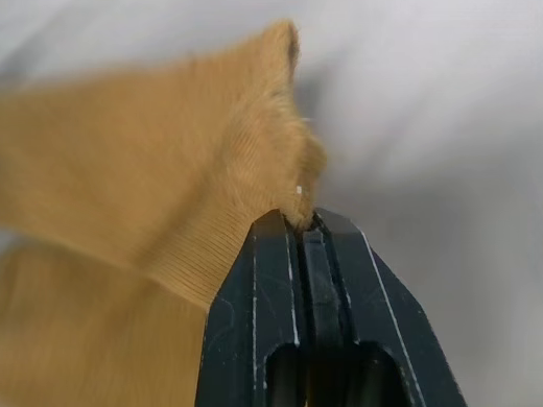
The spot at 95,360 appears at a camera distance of 0.131 meters.
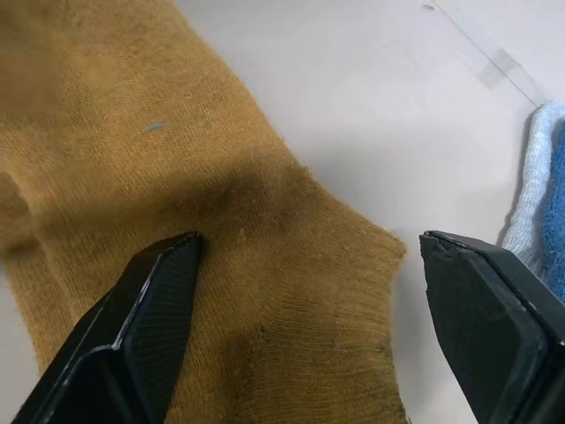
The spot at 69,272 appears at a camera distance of 0.086 meters.
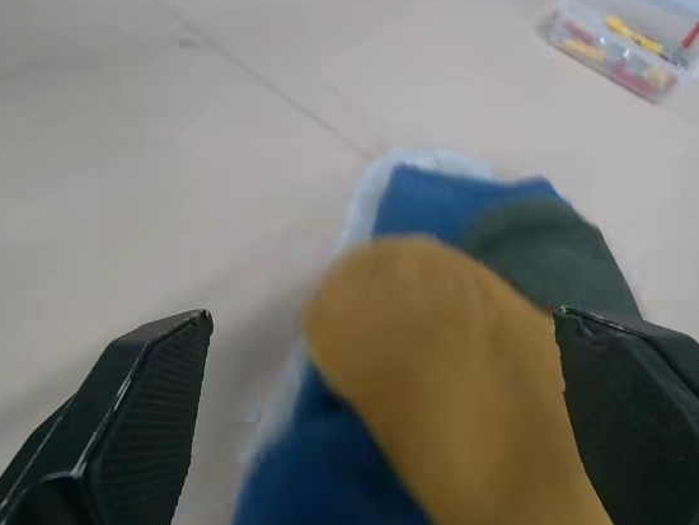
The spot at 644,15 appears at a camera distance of 0.373 meters.
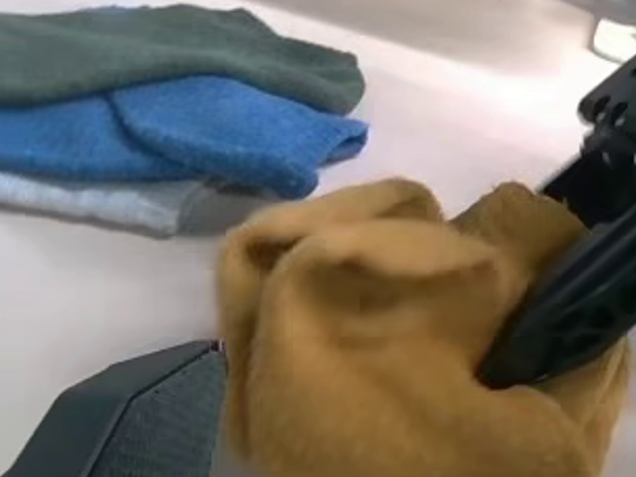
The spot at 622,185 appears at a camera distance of 0.228 meters.
